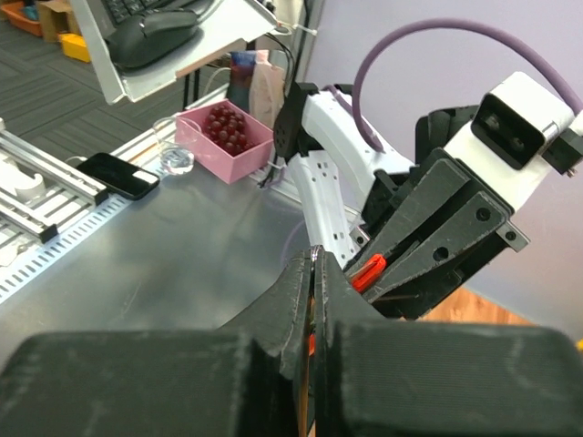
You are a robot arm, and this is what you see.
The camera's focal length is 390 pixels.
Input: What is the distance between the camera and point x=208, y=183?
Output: 827 mm.
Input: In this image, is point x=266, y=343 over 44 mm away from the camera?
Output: Yep.
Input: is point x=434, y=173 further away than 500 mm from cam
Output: Nope.
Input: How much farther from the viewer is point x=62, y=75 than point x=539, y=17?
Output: 1876 mm.
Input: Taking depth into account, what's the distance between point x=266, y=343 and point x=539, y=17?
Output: 632 mm.
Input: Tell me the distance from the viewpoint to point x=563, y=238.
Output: 673 mm.
